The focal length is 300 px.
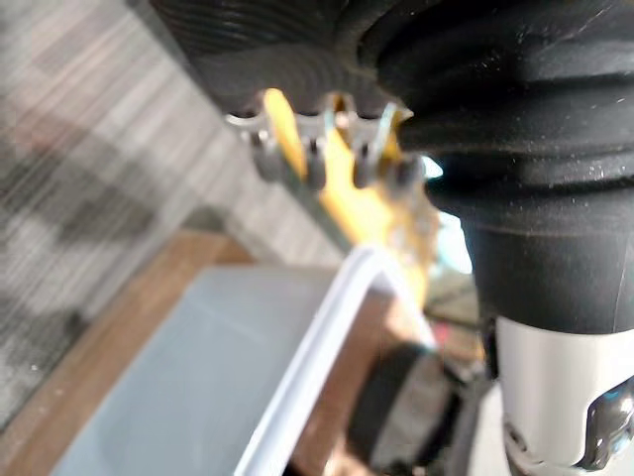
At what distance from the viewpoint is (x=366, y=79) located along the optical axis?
81 millimetres

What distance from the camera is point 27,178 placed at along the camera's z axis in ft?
1.38

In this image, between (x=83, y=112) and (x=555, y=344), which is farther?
(x=83, y=112)

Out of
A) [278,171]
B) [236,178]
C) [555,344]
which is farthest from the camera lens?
[236,178]

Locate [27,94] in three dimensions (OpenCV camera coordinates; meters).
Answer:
(-0.417, -0.211, 0.411)

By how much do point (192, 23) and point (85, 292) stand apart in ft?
1.86

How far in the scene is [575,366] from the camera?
73 mm

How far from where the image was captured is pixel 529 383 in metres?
0.09

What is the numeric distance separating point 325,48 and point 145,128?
0.58 meters

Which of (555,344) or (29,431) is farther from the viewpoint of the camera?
(29,431)

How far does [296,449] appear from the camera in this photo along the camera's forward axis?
0.857ft

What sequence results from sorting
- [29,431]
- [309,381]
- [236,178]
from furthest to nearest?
[236,178] > [29,431] > [309,381]

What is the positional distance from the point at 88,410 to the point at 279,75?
0.49 metres

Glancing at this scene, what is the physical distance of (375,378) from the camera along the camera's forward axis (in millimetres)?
286

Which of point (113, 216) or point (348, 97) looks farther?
point (113, 216)

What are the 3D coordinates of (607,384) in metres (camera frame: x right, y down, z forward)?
(0.069, 0.034, 0.073)

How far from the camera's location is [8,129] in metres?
0.40

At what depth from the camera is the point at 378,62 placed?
0.06 meters

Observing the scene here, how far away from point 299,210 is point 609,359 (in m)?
0.83

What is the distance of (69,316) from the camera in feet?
1.56

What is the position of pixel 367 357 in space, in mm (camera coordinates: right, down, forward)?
(41, 111, 300)

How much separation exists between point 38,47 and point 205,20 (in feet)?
1.84

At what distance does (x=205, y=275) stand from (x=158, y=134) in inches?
11.55
